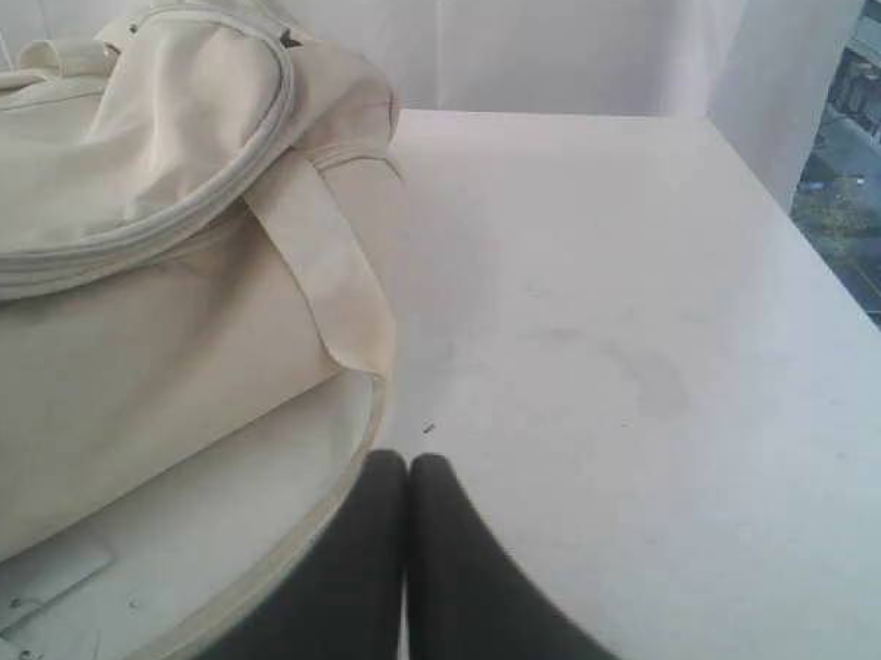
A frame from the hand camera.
Q1. What left-right shift would put the TCP in line with the label at (19, 626)?
A1. left 14.4 centimetres

Q2. Depth estimate for the label at (19, 626), please.
A2. about 27.5 centimetres

Q3. To aim at the label at (19, 626), must I shift up or down in what my camera sees?
A3. down

